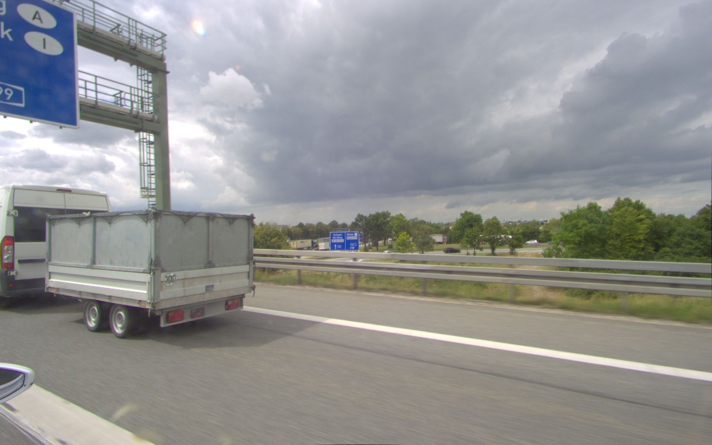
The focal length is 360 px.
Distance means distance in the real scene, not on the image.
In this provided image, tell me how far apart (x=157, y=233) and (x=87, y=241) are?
68.6 inches

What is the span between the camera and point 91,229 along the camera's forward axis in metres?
5.60

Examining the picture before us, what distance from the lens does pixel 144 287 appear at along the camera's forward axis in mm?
4852

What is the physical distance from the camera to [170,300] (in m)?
4.55

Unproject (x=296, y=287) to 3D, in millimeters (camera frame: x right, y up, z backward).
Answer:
(-1762, -1632, -10643)

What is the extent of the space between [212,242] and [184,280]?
617 mm

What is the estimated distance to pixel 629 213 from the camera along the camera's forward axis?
146 feet

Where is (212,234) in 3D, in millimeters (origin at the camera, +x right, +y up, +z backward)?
(-1938, -68, -4889)

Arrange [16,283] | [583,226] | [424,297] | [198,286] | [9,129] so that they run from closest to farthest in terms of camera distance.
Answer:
[198,286] < [16,283] < [424,297] < [9,129] < [583,226]

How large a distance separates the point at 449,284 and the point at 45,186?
8.83 m

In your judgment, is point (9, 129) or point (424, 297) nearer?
point (424, 297)

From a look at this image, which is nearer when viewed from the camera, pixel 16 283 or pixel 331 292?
pixel 16 283

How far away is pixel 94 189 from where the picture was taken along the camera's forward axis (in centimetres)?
774

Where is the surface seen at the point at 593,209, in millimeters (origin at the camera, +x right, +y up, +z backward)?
(30053, 2397, -46258)

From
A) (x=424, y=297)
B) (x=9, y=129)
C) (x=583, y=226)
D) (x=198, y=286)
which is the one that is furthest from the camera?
(x=583, y=226)

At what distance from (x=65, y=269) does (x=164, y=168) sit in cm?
1248

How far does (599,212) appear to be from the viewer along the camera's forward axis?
45.4 meters

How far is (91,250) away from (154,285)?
1.63 m

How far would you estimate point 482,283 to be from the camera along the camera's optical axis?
7.91m

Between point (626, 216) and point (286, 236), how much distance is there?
4551 centimetres

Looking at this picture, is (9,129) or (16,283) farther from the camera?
(9,129)

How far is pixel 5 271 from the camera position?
6.82 m

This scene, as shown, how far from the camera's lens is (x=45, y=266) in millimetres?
6920
